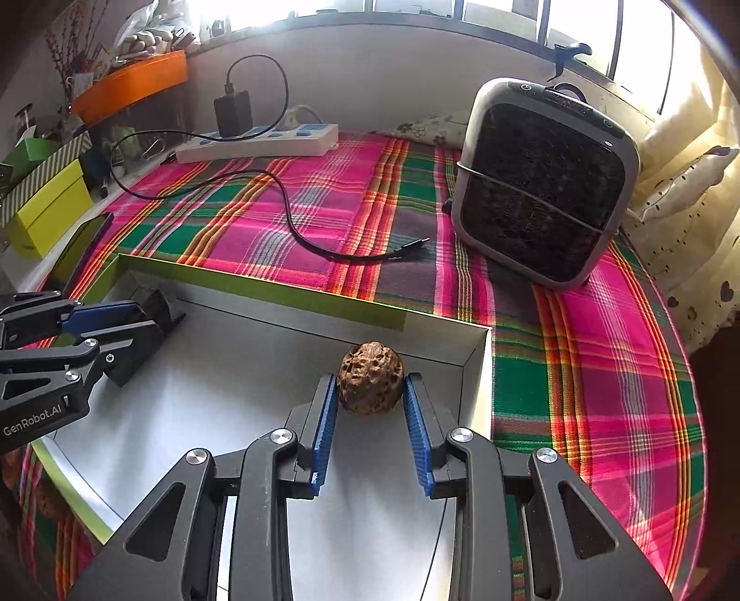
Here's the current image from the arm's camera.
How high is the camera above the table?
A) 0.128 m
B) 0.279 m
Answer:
A
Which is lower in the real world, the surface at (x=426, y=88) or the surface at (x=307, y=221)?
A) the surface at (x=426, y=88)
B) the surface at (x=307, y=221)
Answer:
B
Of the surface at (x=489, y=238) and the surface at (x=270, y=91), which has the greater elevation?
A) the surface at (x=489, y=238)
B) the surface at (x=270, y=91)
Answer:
B
